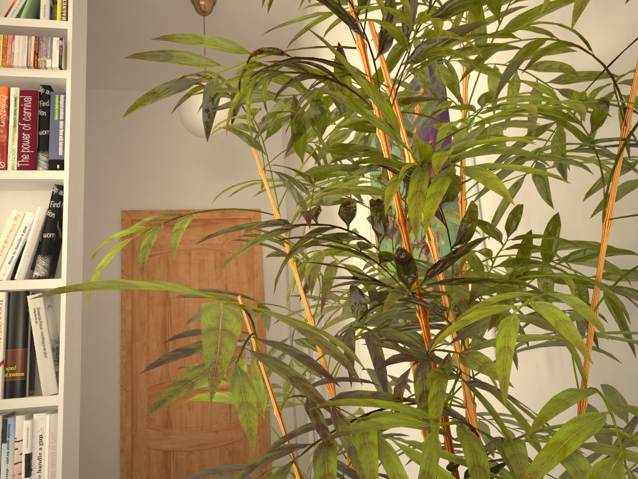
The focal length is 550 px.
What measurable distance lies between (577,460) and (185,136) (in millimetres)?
3797

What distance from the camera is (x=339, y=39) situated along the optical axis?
2.42 m

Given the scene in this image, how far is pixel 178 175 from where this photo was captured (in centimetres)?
383

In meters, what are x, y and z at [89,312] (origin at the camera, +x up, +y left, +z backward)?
(-0.49, 1.47, -3.53)

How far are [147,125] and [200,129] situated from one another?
1313 millimetres

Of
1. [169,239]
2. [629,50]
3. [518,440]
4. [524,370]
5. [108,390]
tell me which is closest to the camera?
[518,440]

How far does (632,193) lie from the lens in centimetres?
82

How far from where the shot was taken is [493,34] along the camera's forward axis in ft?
1.77

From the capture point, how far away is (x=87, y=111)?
378 cm

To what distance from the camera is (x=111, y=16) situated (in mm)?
3015

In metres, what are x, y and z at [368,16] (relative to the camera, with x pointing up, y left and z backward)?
(0.80, -0.18, -2.03)

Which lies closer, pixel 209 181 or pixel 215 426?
pixel 215 426

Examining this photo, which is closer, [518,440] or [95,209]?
[518,440]

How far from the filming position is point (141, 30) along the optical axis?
316 centimetres

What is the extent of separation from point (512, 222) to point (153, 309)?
11.1 feet

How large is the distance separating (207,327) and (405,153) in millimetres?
358

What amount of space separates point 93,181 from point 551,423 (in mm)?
3379

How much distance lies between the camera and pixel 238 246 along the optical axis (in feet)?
12.6

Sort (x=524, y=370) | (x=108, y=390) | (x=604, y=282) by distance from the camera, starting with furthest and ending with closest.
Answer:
(x=108, y=390) > (x=524, y=370) > (x=604, y=282)

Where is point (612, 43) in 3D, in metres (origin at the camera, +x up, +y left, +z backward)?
(0.30, -0.46, -0.86)

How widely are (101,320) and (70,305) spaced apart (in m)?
1.87

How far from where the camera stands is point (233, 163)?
155 inches

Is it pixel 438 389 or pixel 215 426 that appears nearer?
pixel 438 389
